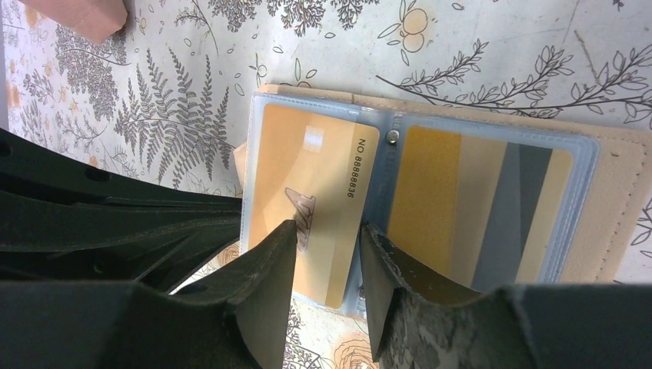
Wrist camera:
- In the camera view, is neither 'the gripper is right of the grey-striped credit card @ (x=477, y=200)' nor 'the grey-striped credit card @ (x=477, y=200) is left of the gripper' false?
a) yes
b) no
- b) no
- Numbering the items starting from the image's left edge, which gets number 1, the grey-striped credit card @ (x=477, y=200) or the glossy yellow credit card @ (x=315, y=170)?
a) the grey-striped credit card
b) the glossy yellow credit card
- b) the glossy yellow credit card
